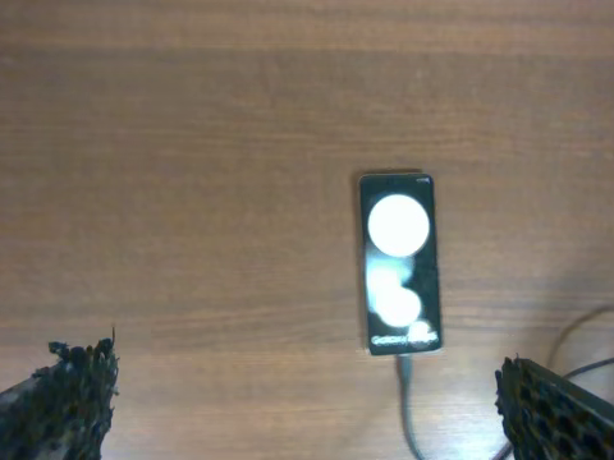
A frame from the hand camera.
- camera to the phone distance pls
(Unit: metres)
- Estimated at 0.383 m.
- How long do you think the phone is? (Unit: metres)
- Looks like 0.166 m.
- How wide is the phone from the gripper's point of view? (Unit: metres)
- It measures about 0.070 m.
